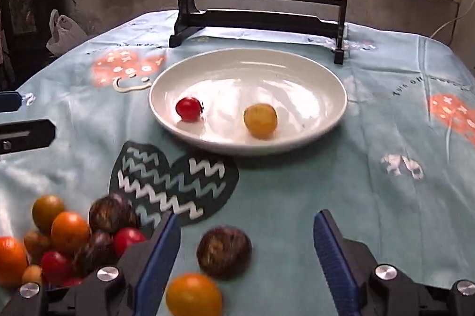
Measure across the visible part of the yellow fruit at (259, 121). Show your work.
True size ≈ 3.6 cm
Opposite edges: (244, 121), (278, 121)
Apparent size = 278 - 244 = 34 px
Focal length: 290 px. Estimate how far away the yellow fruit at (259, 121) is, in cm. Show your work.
Depth = focal length × true size / apparent size = 290 × 3.6 / 34 = 30.7 cm
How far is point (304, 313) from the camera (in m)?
0.181
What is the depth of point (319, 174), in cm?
28.9
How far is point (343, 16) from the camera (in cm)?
51.3
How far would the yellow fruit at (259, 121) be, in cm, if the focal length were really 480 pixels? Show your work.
Depth = focal length × true size / apparent size = 480 × 3.6 / 34 = 50.8 cm
